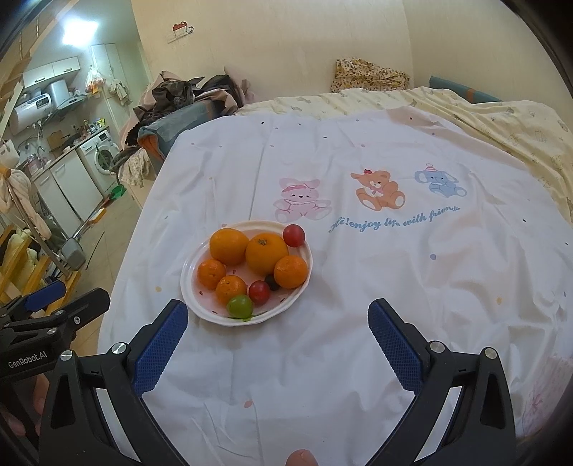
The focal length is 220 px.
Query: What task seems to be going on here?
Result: Handling the round produce on a plate
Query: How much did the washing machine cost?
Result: Can't tell from the photo.
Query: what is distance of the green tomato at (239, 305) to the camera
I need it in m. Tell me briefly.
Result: Estimated at 0.255 m.
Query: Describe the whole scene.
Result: A white sheet with printed cartoon animals covers a large surface, and a plate of round fruits or vegetables sits on it. Black gripper parts with blue pads show at the lower edges of the view. Behind are a pile of clothes, a plain wall and a kitchen area with a washing machine.
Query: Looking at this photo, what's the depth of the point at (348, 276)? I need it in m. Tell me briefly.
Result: 0.281 m.
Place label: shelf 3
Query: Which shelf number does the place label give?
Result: The label gives shelf 3.
